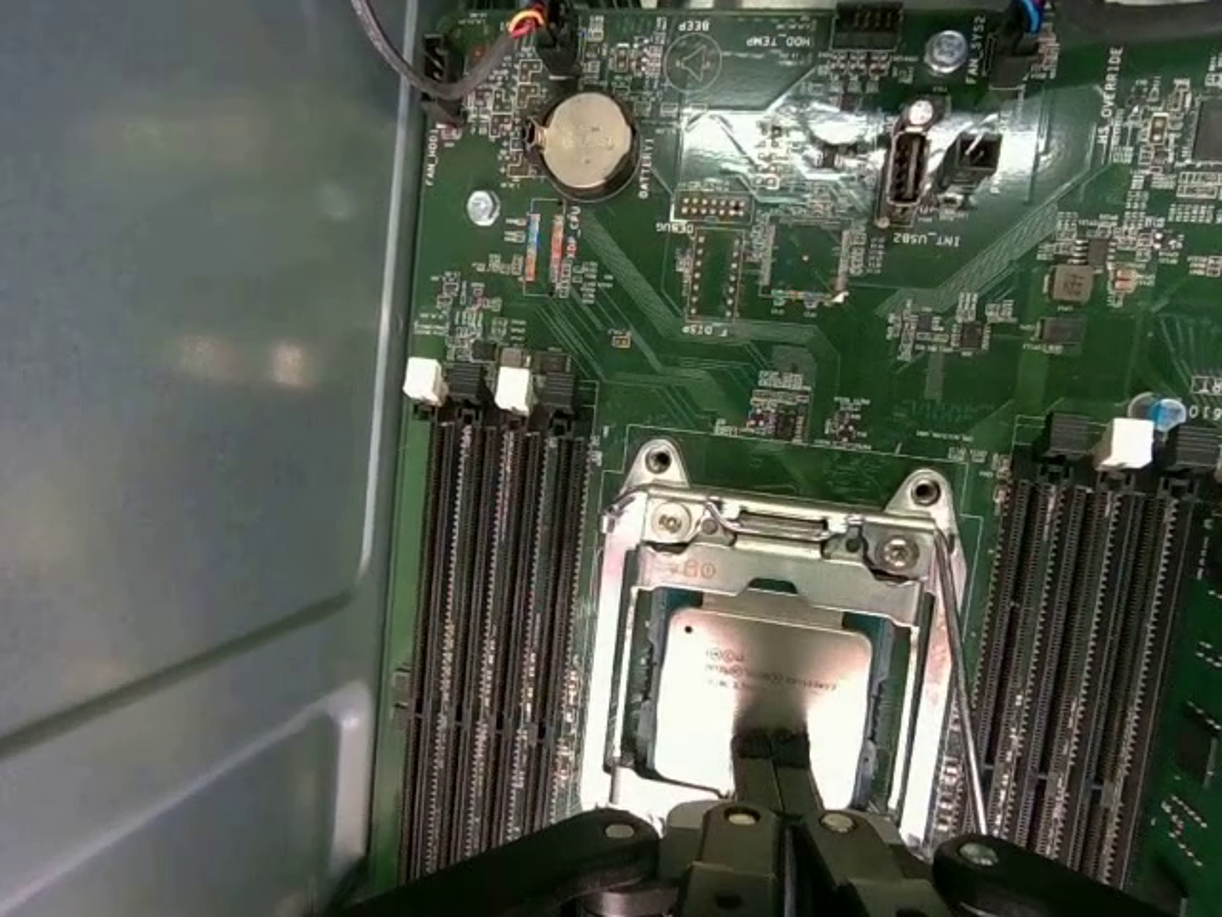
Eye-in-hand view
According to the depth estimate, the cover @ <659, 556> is 16.3 cm from the camera.
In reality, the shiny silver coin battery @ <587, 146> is 2.1 cm wide.
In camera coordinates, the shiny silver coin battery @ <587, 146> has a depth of 15.9 cm.
